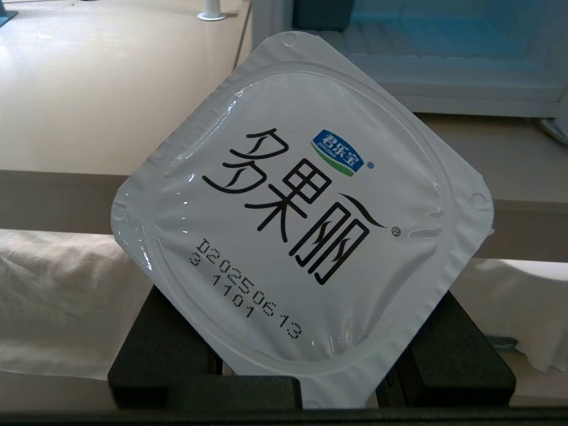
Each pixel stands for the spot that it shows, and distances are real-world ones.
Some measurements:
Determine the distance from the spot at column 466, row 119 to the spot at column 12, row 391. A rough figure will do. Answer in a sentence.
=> Measured point to point, the spot at column 466, row 119 and the spot at column 12, row 391 are 102 centimeters apart.
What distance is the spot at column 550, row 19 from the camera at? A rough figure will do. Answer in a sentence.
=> In camera coordinates, the spot at column 550, row 19 has a depth of 47 centimeters.
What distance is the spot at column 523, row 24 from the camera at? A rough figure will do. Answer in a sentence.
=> The distance from the camera to the spot at column 523, row 24 is 51 centimeters.
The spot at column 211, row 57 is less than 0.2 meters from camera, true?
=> no
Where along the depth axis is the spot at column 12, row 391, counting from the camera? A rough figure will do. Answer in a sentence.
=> Looking through the camera, the spot at column 12, row 391 is about 81 centimeters away.
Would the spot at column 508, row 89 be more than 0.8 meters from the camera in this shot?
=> no
